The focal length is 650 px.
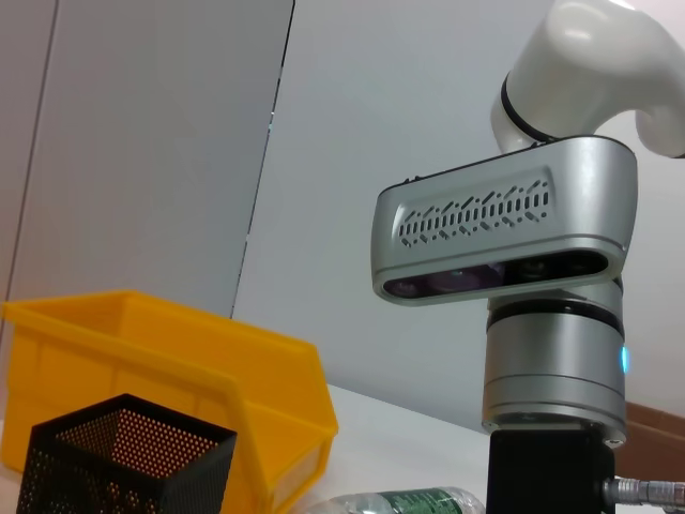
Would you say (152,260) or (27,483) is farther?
(152,260)

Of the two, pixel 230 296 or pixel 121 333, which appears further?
pixel 230 296

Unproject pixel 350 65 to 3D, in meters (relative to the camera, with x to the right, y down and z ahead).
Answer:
(0.020, -0.254, 0.856)

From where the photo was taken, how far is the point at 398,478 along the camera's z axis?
58.2 centimetres

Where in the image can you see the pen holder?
(126,462)

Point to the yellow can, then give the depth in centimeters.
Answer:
(160,359), 40.4 centimeters

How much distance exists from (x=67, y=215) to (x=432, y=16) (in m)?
0.52

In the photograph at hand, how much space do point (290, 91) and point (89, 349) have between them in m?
0.55

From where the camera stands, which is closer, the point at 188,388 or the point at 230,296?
the point at 188,388

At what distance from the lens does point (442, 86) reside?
826 millimetres

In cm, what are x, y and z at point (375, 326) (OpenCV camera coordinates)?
(5.2, 8.7, 85.8)

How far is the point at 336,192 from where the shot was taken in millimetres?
867

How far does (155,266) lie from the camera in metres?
0.70

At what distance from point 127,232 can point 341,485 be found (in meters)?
0.32

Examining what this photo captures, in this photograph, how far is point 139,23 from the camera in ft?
1.95

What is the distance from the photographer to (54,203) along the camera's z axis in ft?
1.78

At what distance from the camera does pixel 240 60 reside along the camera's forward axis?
777 millimetres

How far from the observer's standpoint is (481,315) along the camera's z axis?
82.3 centimetres

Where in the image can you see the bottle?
(397, 501)
